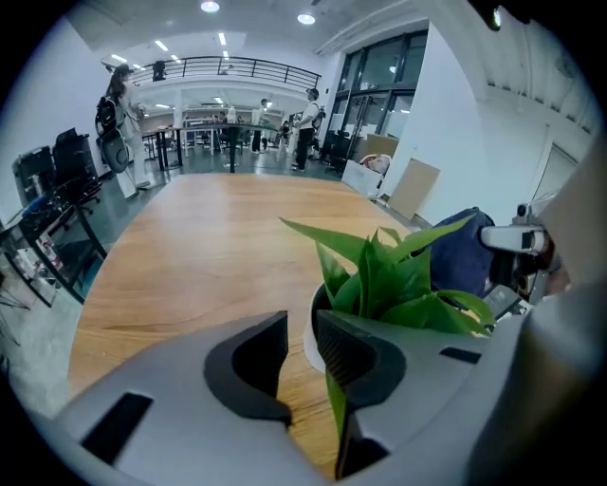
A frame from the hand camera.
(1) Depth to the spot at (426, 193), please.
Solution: The depth is 2.0m.
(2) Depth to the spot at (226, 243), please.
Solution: The depth is 0.3m.
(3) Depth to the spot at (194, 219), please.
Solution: The depth is 0.3m.
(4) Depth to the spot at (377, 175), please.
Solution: The depth is 2.5m.
